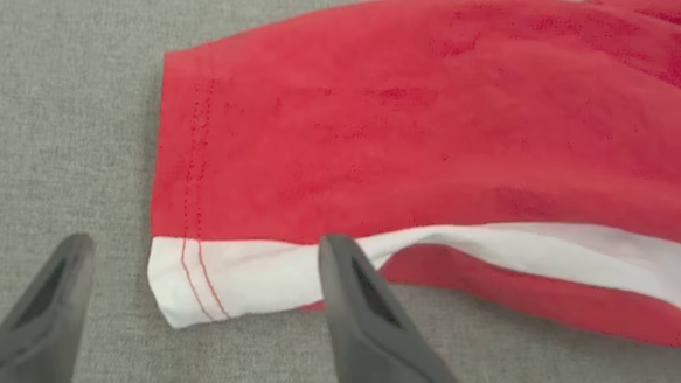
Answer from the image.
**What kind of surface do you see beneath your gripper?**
It is a grey, woven-looking fabric surface.

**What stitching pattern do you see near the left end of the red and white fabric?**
Two parallel lines of red stitching

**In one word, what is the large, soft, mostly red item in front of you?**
Garment

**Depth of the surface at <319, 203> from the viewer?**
19.1 cm

